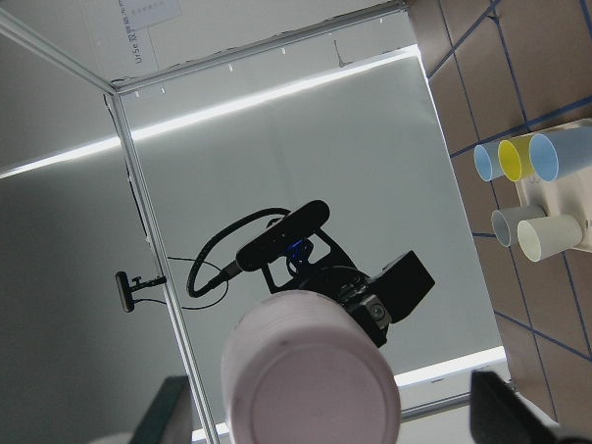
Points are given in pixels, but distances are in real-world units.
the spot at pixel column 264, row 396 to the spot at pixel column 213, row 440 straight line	1.40m
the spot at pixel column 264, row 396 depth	0.20m
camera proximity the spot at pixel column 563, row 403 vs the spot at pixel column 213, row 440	the spot at pixel column 563, row 403
